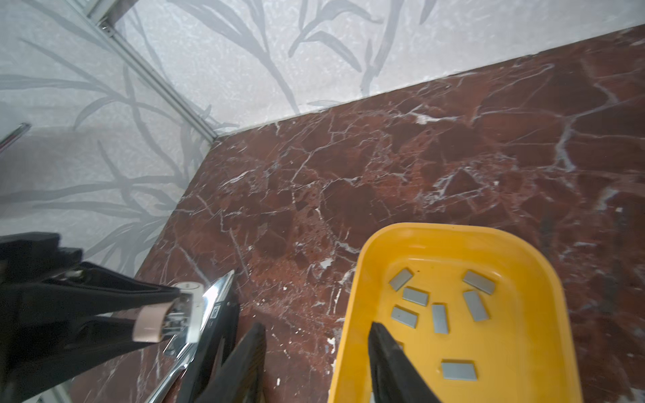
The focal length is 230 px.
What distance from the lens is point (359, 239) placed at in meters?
0.35

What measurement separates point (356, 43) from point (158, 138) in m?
0.65

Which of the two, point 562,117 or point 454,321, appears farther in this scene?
point 562,117

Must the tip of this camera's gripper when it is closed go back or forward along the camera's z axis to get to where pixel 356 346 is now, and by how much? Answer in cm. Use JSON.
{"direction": "forward", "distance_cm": 14.4}

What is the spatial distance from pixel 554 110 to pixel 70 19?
101.3cm

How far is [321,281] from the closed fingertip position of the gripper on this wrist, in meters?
0.26

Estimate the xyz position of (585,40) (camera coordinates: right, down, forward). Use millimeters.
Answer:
(406, -229, 341)

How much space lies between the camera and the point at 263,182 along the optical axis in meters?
0.54

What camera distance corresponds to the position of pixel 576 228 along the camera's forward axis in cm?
23.8

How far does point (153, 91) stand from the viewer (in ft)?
2.34

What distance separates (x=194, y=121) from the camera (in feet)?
2.61

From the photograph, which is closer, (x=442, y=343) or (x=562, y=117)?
(x=442, y=343)

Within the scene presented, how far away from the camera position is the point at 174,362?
391mm

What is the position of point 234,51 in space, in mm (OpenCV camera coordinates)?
(-197, -353, 565)

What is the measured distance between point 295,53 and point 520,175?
0.48m

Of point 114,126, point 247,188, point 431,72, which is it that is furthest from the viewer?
point 114,126

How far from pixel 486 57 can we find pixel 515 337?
1.423 ft

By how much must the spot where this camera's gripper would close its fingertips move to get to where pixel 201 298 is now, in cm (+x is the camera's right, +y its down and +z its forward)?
(-9.1, 2.2, 9.1)

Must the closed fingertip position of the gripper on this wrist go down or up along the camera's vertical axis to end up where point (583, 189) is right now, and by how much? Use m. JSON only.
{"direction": "up", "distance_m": 0.064}

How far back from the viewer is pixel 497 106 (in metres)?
0.35

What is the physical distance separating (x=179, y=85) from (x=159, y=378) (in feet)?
2.37

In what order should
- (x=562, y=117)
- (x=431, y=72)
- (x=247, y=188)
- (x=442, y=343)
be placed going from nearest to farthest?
(x=442, y=343) → (x=562, y=117) → (x=431, y=72) → (x=247, y=188)

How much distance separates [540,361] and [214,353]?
36.6cm

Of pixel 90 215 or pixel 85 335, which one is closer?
pixel 85 335

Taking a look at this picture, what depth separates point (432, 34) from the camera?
418mm

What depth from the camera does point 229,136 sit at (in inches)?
30.07

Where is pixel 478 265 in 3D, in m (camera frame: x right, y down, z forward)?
(0.184, 0.065, 0.253)
